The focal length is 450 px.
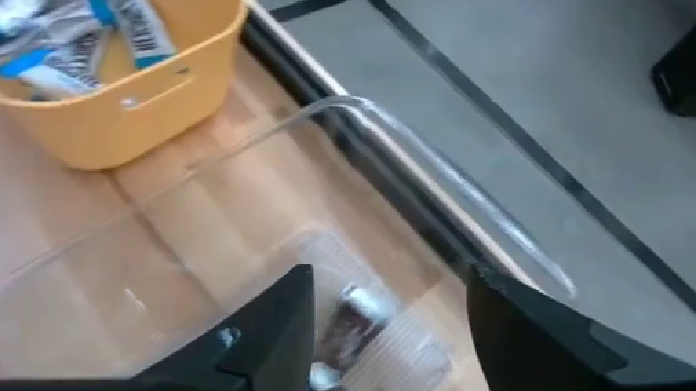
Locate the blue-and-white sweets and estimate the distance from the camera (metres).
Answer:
(53,29), 0.304 metres

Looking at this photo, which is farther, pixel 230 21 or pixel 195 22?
pixel 195 22

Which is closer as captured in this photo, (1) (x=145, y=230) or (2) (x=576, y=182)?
(1) (x=145, y=230)

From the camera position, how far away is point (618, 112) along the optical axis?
1724 millimetres

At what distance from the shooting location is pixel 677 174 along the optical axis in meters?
1.619

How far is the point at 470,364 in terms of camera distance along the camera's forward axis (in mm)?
265

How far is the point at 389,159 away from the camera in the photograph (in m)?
0.315

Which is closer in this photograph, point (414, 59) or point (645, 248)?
point (645, 248)

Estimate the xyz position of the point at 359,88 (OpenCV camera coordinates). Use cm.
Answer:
(3.7, -34.9, 148.8)

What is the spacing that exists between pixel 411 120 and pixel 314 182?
3.930ft

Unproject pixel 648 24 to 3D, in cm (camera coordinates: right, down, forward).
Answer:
(142.9, -81.6, 210.3)

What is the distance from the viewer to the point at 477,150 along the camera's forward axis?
1460mm

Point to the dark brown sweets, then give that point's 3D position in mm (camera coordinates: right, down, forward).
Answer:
(342, 346), at (-3, 84, 248)

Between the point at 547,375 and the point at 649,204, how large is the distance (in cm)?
175.9

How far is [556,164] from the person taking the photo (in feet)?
4.943

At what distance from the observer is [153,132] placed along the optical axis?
27.8cm

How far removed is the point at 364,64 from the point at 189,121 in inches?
52.35

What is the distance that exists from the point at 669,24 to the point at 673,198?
1.105 m

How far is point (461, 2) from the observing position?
1873 mm
